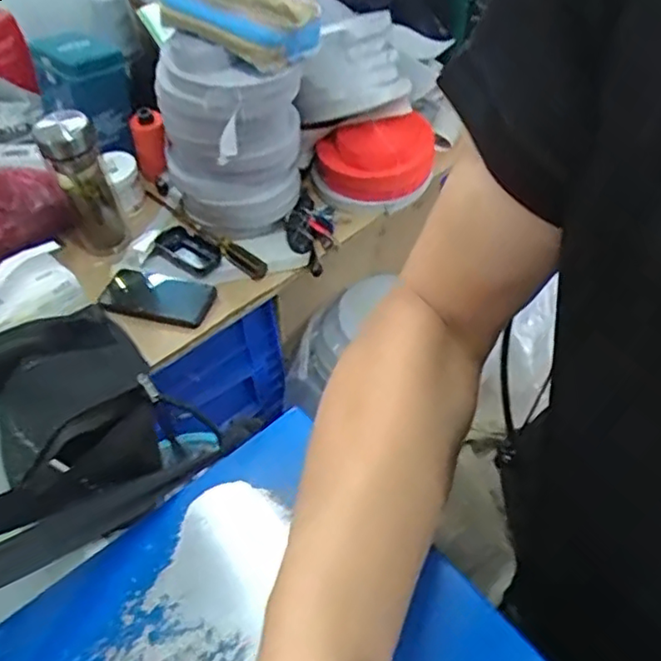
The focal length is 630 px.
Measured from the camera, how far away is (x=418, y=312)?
35.0cm

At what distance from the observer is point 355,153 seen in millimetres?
995

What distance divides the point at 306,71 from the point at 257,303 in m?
0.36

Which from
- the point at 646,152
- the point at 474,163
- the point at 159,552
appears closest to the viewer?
the point at 646,152

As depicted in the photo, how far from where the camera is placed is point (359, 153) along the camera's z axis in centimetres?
99.3

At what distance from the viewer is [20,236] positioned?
1004mm

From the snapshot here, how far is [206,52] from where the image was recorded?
0.91 m

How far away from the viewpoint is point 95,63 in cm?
137.0

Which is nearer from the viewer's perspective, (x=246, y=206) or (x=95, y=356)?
(x=95, y=356)

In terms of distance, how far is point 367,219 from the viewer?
1.02m

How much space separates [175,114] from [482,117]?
2.254 feet

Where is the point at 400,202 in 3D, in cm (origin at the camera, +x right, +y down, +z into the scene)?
(11.3, -20.5, 101.4)

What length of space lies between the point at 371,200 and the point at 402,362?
2.245 feet

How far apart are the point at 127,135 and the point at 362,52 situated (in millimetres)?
483

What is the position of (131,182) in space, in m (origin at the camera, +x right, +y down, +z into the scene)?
(-0.332, -0.246, 1.050)

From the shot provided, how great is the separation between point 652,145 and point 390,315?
16.4cm

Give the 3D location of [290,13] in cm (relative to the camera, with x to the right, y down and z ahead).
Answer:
(-5.8, -46.2, 92.0)

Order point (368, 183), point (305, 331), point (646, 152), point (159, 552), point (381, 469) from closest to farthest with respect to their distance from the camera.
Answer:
point (646, 152), point (381, 469), point (159, 552), point (368, 183), point (305, 331)

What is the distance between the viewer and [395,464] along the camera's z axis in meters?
0.30

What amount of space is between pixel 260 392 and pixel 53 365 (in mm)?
690

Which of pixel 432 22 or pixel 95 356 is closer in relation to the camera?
pixel 95 356

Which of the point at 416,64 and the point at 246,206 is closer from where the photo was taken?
the point at 246,206

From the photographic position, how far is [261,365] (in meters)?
1.10
